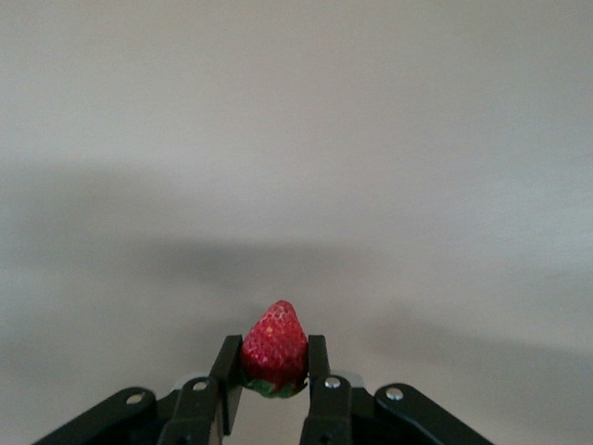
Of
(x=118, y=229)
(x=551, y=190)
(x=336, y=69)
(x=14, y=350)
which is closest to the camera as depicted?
(x=551, y=190)

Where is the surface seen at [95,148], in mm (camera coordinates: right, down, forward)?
(-178, -66, 312)

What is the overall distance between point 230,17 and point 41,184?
0.23 metres

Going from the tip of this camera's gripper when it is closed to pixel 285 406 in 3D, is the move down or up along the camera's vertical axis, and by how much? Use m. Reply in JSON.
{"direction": "down", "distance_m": 0.068}

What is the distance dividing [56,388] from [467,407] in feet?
1.08

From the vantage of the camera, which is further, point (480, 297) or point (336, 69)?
point (336, 69)

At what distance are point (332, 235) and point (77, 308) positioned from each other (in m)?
0.23

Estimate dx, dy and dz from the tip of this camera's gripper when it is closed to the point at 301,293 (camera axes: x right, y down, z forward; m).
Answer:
(0.013, -0.010, 0.091)

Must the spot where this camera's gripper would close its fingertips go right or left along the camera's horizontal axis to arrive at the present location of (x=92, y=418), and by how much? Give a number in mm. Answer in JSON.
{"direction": "left", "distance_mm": 47}

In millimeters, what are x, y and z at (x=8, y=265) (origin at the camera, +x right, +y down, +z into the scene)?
(-271, 39, 332)

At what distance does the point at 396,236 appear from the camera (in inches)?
9.44

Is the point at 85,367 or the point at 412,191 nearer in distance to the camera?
the point at 412,191

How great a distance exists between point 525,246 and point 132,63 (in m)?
0.33

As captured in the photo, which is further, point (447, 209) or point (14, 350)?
point (14, 350)

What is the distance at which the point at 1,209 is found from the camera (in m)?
0.34

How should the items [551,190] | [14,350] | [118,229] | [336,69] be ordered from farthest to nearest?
[14,350] → [118,229] → [336,69] → [551,190]

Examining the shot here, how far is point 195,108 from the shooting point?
0.29m

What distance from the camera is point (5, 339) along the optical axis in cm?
32.8

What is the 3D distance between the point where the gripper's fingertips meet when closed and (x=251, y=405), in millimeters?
122

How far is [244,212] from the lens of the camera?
0.886 ft

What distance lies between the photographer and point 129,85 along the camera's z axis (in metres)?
0.30

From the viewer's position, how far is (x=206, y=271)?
0.28 metres

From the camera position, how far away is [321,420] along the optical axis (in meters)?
0.09

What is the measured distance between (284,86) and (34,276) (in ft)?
0.92

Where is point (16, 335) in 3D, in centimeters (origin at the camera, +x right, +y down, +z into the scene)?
(-25.8, 10.2, 32.5)

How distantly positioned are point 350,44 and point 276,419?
27.3 cm

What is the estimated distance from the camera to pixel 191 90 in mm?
288
